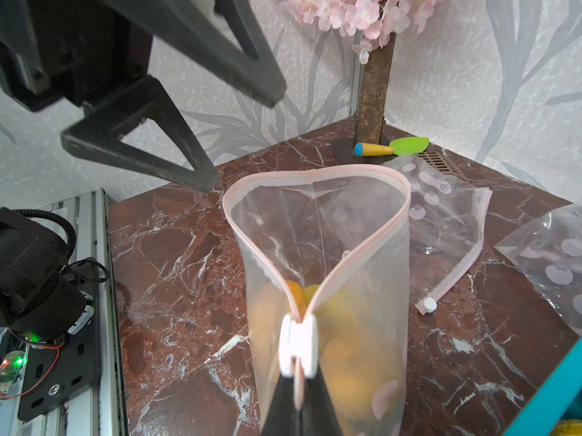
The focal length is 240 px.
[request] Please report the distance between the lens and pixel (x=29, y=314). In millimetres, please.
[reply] From where the picture was taken, pixel (x=29, y=314) is about 271 mm away.
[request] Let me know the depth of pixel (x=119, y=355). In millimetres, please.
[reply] Pixel (x=119, y=355) appears at a camera distance of 297 mm.
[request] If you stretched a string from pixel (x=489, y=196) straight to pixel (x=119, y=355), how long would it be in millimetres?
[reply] The distance of pixel (x=489, y=196) from pixel (x=119, y=355) is about 577 mm.
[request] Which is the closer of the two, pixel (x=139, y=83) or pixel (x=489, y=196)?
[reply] Between pixel (x=139, y=83) and pixel (x=489, y=196), the one more in the foreground is pixel (x=139, y=83).
